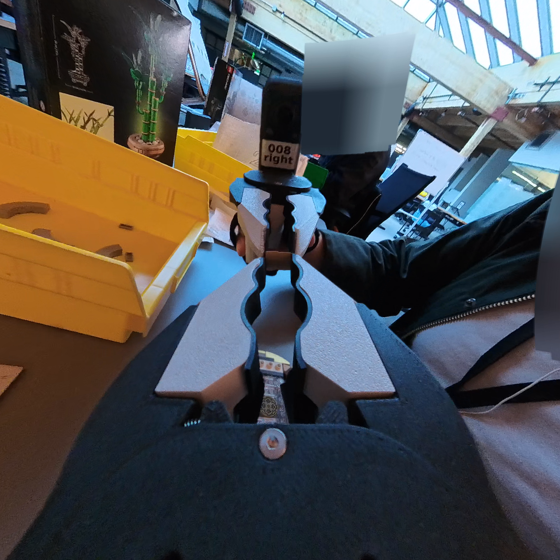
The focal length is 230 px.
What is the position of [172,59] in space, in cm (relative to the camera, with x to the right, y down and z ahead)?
(-17.1, -35.1, 37.5)

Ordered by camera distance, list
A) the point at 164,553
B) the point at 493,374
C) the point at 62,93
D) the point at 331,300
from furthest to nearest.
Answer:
1. the point at 62,93
2. the point at 493,374
3. the point at 331,300
4. the point at 164,553

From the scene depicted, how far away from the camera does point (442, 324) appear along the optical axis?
315 mm

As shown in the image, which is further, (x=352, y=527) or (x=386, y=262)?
(x=386, y=262)

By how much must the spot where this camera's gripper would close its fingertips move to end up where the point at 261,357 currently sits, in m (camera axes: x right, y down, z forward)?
(-0.016, 0.084, 0.057)

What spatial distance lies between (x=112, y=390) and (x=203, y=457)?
0.035 metres

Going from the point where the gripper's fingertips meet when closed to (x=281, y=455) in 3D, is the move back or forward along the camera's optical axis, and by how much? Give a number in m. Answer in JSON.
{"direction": "back", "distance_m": 0.103}

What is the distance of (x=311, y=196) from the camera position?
234mm

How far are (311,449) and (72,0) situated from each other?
1.573 feet

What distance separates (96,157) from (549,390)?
53.3 cm

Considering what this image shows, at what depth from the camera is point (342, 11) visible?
165.32 inches

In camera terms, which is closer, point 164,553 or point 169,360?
point 164,553

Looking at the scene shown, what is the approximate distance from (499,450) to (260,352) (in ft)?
0.765

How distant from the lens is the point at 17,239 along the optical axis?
0.139m

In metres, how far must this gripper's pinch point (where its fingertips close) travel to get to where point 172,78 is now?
0.437

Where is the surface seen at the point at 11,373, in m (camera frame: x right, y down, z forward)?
(-0.186, 0.065, 0.163)

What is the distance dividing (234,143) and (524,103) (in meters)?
6.871

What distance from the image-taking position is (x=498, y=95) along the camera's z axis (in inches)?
186.22

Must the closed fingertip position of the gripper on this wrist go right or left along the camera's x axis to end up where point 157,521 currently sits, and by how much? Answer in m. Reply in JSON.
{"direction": "left", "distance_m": 0.021}

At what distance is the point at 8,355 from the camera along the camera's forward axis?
17.2 cm

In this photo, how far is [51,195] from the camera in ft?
1.034

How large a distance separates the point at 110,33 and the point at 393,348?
48.4 cm

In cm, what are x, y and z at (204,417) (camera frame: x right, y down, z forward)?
(-1.9, 3.4, 5.8)

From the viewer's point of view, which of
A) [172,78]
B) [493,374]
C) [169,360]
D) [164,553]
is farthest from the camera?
[172,78]

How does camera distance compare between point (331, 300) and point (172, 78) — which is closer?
point (331, 300)

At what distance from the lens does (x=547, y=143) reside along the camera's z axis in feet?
15.388

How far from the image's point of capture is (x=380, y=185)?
1.389 metres
